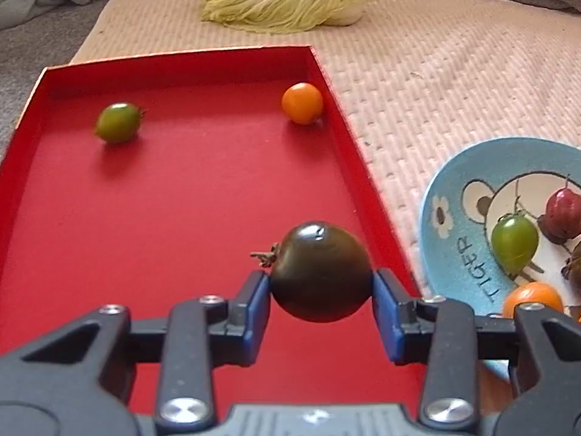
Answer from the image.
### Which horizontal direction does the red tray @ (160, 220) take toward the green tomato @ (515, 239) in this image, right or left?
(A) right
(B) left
A

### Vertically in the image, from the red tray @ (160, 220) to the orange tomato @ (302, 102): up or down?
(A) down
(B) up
B

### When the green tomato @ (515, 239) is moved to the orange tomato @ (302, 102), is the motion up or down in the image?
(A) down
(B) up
B

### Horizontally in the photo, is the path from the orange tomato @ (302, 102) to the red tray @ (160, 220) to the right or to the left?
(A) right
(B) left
B

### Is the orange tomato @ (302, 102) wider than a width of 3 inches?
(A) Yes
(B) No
B

